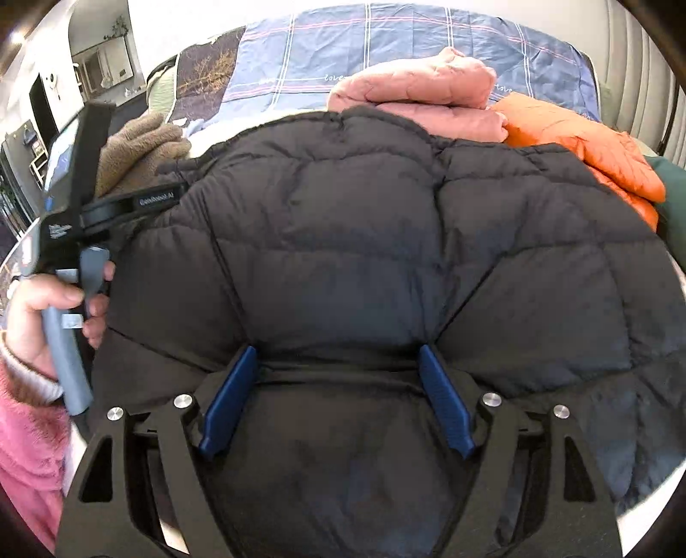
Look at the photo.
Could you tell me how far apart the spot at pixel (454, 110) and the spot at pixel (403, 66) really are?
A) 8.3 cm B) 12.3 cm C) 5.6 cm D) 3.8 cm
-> A) 8.3 cm
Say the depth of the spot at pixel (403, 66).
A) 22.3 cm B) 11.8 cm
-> A) 22.3 cm
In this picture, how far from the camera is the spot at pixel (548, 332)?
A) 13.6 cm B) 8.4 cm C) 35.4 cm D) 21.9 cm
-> B) 8.4 cm
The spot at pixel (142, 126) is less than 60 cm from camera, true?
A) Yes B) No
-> A) Yes
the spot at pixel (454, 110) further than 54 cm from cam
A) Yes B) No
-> B) No
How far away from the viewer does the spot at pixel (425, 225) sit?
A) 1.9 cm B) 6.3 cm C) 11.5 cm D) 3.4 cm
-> C) 11.5 cm
